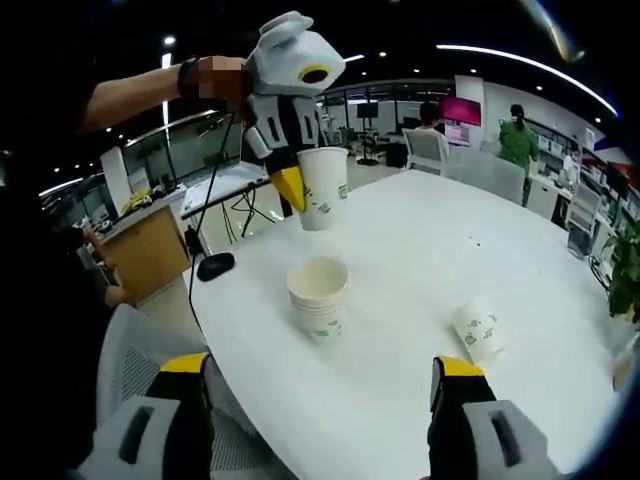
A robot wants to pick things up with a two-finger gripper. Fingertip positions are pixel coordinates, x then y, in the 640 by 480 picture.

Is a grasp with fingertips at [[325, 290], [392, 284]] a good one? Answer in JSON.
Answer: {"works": false, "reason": "finger_hits_object"}

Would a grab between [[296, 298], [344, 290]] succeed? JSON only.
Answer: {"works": false, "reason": "too_narrow"}

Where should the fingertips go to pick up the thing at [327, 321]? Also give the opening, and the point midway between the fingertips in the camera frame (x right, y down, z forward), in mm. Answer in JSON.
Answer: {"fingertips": [[285, 299], [354, 289]], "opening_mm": 90, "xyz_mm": [0, 51, 267]}

